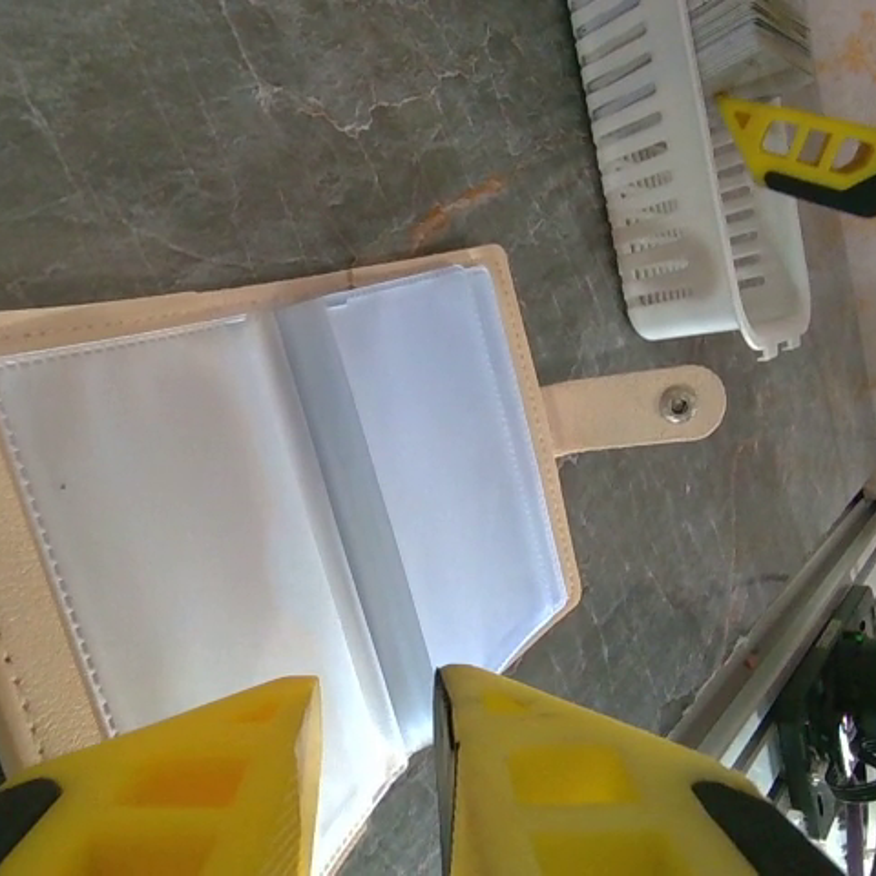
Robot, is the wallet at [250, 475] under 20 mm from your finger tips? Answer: Nope.
